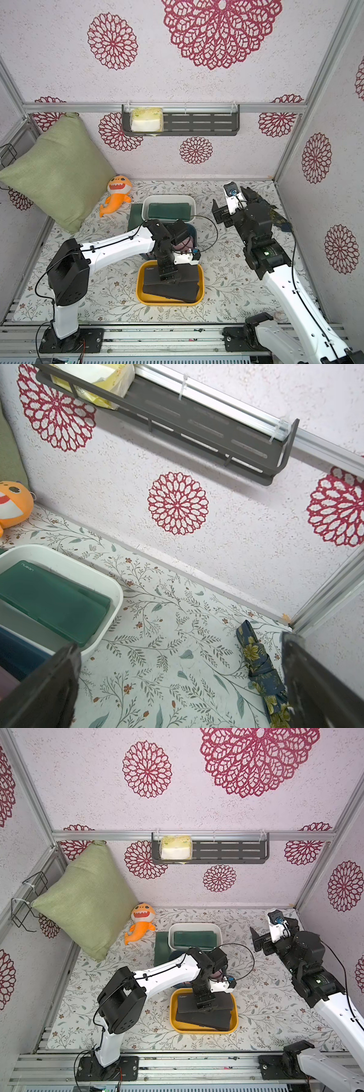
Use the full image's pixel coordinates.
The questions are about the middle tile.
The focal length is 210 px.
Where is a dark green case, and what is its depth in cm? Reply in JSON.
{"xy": [49, 599], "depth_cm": 38.6}
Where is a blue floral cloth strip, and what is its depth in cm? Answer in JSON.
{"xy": [260, 664], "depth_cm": 43.6}
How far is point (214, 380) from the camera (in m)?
0.416
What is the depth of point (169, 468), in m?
0.531
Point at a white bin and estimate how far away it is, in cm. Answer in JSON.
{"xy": [45, 552], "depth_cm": 46.1}
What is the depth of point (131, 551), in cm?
62.9
